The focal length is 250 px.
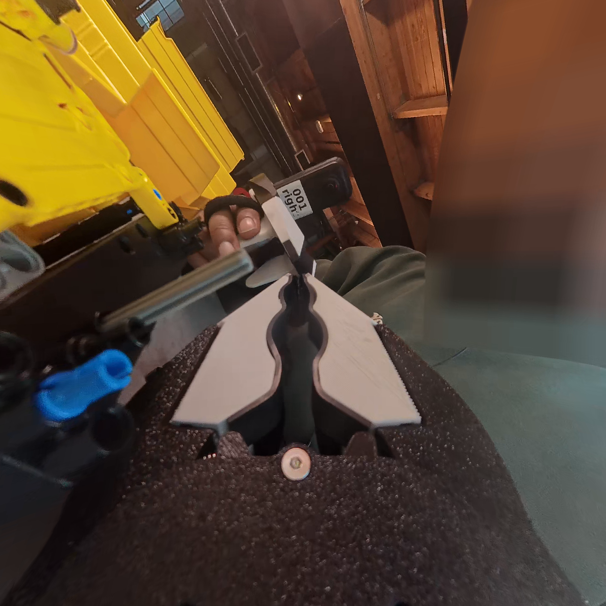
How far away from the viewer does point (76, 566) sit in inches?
1.57

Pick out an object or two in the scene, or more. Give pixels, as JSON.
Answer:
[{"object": "small black pin", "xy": [299, 288]}]

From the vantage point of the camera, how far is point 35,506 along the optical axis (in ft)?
0.265

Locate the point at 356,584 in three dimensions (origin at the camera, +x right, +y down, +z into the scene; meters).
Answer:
(0.008, 0.042, 0.038)

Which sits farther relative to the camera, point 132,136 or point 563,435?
point 132,136

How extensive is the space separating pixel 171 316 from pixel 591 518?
339mm

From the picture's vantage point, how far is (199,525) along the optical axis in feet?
0.144

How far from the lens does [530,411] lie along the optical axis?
0.711 feet

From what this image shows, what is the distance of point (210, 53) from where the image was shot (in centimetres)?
426.7

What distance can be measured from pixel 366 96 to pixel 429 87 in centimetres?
75.3

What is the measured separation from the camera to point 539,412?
0.706 ft

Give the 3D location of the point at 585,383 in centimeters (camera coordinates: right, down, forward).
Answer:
(24.7, 7.0, 22.2)

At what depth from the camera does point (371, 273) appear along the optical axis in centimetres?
40.0

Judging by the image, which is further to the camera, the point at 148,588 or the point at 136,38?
the point at 136,38

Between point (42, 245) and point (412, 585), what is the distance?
0.145 m

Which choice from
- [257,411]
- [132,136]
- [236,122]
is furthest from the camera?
[236,122]

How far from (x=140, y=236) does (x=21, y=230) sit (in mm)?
48

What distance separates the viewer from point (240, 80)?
14.970 feet
